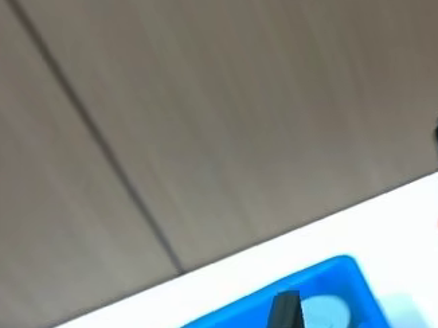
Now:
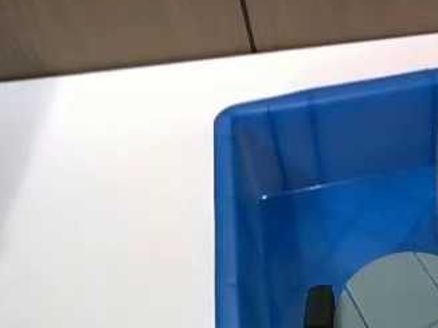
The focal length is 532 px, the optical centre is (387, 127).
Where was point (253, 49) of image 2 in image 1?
[180, 270]
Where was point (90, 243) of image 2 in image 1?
out of view
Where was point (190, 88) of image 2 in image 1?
[129, 322]
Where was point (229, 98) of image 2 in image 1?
[161, 324]
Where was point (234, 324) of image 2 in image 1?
out of view
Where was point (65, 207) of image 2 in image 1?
out of view
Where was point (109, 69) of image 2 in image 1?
[64, 321]
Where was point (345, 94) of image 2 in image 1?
[220, 316]
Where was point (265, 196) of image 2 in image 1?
out of view
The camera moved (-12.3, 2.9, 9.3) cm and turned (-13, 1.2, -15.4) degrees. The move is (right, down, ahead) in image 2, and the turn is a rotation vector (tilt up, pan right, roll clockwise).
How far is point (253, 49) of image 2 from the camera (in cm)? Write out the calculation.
Match in image 1: (180, 270)
Lens distortion: small
With the camera's turn undone = (180, 270) rotated by (13, -1.2, 15.4) degrees = (158, 88)
Shift in x = 158 - 253 = -95 px
Pixels from centre = 158 - 387 = -229 px
Depth = (focal length × move right - pixels from centre × move ahead) / shift = (532 × (-12.3) - (-229) × 9.3) / (-95) = (-6543.6 - (-2129.7)) / (-95) = -4413.9 / (-95) = 46.5 cm
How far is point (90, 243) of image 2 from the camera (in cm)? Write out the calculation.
Match in image 1: out of view, so can't triangulate
Estimated depth ≈ 31.1 cm
